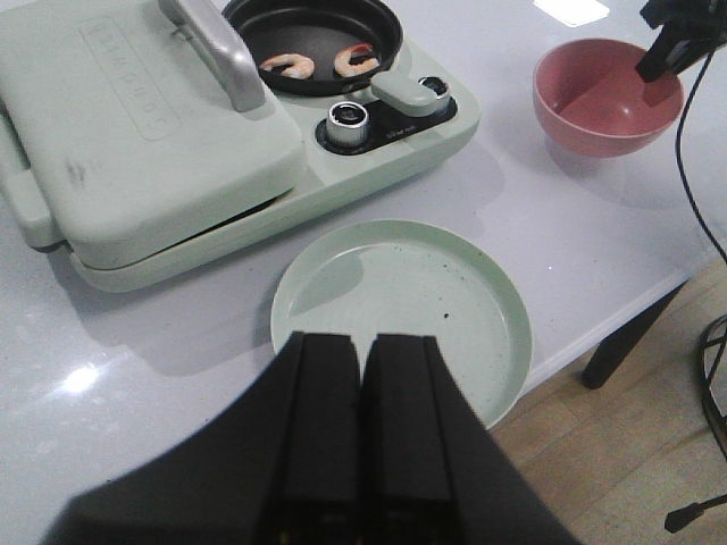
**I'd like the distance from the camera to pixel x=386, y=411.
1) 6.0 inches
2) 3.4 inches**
2

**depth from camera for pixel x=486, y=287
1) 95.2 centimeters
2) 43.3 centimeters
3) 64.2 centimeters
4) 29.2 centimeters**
2

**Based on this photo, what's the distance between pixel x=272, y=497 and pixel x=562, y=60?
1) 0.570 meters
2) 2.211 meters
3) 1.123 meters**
1

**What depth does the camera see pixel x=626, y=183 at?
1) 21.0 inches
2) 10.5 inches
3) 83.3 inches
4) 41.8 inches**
1

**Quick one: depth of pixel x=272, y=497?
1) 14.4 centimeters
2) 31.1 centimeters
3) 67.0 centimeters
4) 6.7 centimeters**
4

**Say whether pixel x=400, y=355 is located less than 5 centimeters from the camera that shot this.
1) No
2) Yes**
1

